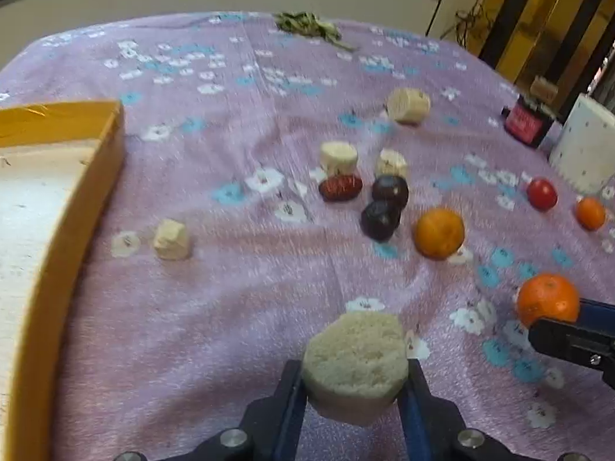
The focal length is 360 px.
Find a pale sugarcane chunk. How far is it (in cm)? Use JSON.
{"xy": [356, 371], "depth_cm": 9.8}
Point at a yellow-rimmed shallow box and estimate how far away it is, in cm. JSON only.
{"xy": [106, 150], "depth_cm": 17.3}
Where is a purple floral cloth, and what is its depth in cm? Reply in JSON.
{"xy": [216, 319], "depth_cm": 16.4}
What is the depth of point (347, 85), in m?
0.36
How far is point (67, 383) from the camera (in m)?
0.12
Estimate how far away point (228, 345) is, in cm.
15.8
